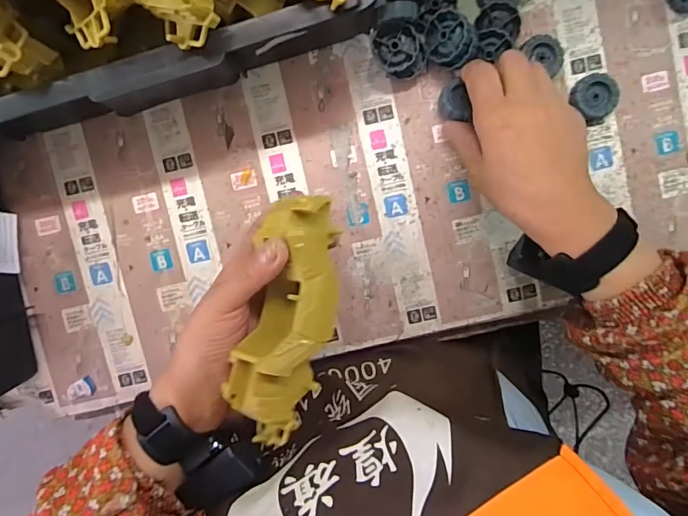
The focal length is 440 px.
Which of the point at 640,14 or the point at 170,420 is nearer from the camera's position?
the point at 170,420

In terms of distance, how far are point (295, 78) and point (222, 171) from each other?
108mm

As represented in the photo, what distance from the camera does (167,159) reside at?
41.4 cm

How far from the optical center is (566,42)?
39.7 cm

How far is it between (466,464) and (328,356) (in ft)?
0.59

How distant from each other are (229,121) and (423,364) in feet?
0.93

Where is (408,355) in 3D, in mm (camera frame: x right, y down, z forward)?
(59, 90, 409)

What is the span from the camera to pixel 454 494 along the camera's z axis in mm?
265

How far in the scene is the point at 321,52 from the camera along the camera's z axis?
40.3cm

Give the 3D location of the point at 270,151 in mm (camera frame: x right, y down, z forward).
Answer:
(-68, -99, 412)

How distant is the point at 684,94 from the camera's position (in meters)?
0.40

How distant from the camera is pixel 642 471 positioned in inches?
13.33

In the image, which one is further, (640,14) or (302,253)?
(640,14)

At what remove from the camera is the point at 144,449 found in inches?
12.58

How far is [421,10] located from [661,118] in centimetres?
23.6

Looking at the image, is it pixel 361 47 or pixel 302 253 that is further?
pixel 361 47

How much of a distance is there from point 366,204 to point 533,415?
262mm

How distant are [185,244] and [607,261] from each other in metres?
0.35

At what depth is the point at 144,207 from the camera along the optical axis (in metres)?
0.42

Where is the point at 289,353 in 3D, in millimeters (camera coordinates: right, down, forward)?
(-37, 64, 298)

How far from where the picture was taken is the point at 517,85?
32.8 centimetres
